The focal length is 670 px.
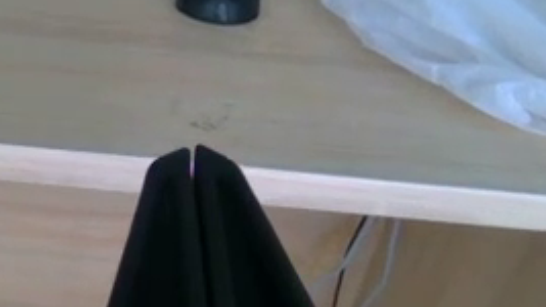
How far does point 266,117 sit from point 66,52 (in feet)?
0.36

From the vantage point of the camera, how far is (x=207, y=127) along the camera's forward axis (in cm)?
30.2

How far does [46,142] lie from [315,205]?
4.57 inches

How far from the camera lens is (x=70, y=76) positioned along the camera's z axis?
1.050 feet

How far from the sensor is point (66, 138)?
0.27m

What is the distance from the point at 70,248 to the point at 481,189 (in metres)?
0.69

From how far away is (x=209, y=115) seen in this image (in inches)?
12.25

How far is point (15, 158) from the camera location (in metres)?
0.26

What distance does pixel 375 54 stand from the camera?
0.40 metres

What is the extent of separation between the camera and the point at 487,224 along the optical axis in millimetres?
309

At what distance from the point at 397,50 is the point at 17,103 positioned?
201mm

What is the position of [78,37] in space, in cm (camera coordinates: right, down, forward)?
(-10.6, -6.2, 35.6)

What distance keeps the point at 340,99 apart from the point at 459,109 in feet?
0.19

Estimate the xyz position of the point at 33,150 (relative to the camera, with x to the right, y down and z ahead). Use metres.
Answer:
(-0.098, -0.001, 0.263)

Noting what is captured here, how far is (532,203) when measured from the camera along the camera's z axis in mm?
309

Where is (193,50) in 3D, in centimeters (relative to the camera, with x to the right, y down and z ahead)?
(-4.5, -5.4, 36.7)

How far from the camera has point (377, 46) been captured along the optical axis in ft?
1.26
